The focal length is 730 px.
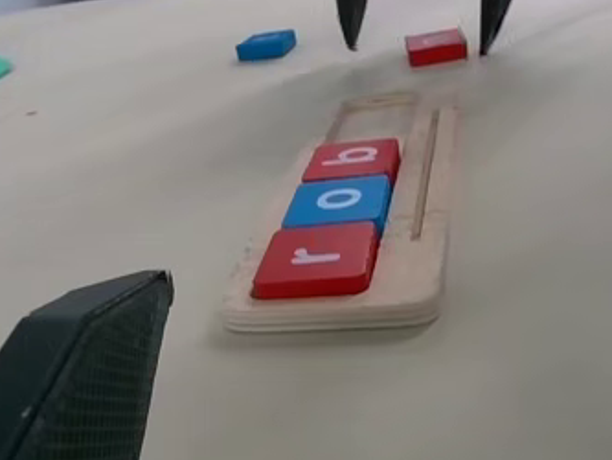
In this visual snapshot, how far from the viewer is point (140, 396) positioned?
9.1 cm

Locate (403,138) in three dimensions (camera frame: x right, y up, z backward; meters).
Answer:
(0.038, 0.035, -0.279)

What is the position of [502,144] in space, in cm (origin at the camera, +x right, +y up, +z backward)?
(7.6, 3.3, -27.5)

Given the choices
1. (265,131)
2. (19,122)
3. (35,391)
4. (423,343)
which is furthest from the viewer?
(19,122)

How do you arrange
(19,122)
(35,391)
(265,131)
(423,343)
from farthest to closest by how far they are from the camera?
(19,122), (265,131), (423,343), (35,391)

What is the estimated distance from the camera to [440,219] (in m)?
0.21

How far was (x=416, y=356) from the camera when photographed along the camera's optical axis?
6.98 inches

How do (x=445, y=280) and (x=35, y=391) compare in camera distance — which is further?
(x=445, y=280)

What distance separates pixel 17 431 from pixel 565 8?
0.42m

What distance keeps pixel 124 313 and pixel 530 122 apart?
0.780ft

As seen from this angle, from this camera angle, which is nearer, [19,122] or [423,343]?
[423,343]

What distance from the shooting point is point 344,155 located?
26.0cm

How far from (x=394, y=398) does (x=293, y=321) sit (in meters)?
0.04

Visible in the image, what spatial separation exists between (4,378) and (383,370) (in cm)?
11.8

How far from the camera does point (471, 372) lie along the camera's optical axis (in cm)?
16.7

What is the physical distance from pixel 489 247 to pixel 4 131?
31.7cm

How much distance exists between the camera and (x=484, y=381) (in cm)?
16.3

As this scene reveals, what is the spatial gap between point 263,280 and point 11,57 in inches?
19.23

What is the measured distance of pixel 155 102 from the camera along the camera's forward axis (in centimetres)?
41.7

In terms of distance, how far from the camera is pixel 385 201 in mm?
224

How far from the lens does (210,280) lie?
0.23 metres

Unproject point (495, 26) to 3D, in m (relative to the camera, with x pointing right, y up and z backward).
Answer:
(0.096, 0.103, -0.364)

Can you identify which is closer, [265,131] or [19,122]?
[265,131]
